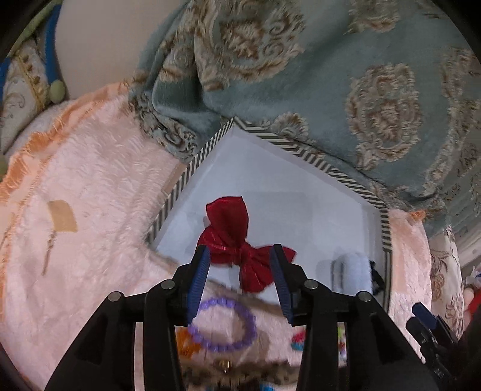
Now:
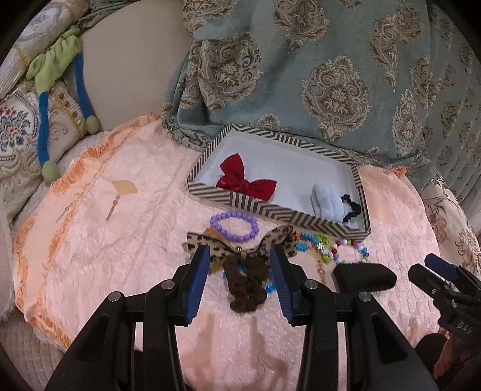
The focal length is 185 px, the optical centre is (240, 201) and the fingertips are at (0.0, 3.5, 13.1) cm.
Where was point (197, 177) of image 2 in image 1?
[164, 223]
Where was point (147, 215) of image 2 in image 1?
[90, 285]
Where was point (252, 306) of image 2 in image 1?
out of view
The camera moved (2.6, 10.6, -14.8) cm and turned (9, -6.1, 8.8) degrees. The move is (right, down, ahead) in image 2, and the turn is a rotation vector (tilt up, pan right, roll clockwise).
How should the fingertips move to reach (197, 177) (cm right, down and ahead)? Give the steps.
Match in image 1: (164, 223)
Lens distortion: small
With the camera's turn undone = (164, 223) rotated by (-9, 6.1, -8.8) degrees = (190, 262)
Disparity in y = 262 - 177 = 85 px
Pixels from centre = 262 - 201 = 61 px
Depth = (focal length * move down - pixels from centre * move ahead) / disparity = (185 * 10.6 - 61 * (-14.8)) / 85 = (1961 - (-902.8)) / 85 = 2863.8 / 85 = 33.7 cm
Right of the camera: about -8.1 cm
Down from the camera: about -4.6 cm
From the fingertips = (right, down, depth) - fingertips = (-8.1, -4.6, 33.7) - (0.0, 3.5, 13.1) = (-8.1, -8.1, 20.6) cm
Would the fingertips close on that exact spot? no
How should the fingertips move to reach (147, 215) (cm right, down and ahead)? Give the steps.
Match in image 1: (90, 285)
Lens distortion: too large to triangulate
Depth: about 27.6 cm
Right of the camera: about -15.3 cm
Down from the camera: about 2.3 cm
From the fingertips = (right, down, depth) - fingertips = (-15.3, 2.3, 27.6) - (0.0, 3.5, 13.1) = (-15.3, -1.2, 14.5) cm
Would the fingertips close on that exact spot? no
